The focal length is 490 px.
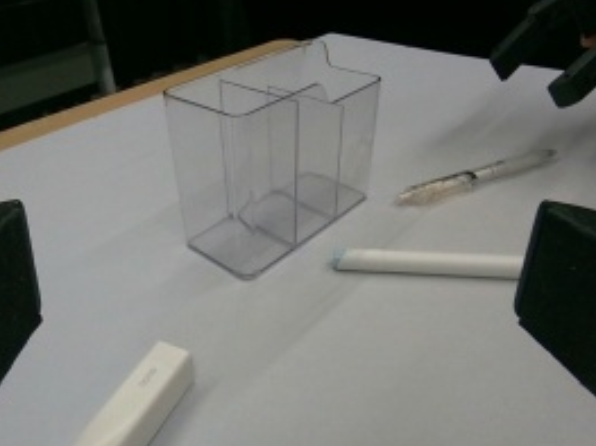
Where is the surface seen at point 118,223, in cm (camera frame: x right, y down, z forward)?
(-12.7, 0.0, 33.7)

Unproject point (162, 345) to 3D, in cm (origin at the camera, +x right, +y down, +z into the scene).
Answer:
(-6.2, 5.6, 21.7)

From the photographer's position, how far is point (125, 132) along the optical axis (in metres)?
0.463

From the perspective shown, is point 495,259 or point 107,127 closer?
point 495,259

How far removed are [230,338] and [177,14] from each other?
1985 millimetres

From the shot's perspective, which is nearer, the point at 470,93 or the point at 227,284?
the point at 227,284

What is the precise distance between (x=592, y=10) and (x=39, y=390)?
0.427 meters

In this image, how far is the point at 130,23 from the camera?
184.2 centimetres

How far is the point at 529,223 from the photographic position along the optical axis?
1.124 ft

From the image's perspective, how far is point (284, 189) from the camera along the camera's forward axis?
277 mm

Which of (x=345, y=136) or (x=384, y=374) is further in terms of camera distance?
(x=345, y=136)

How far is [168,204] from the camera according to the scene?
357mm

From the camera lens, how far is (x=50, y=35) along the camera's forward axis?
5.435 ft

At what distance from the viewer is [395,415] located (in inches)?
8.50

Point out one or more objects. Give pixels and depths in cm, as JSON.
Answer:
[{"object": "short white stick", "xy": [109, 433], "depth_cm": 17.7}, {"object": "box", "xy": [275, 157], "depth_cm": 25.9}]

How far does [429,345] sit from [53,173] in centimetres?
32.4

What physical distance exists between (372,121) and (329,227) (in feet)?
0.242

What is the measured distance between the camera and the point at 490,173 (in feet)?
1.252
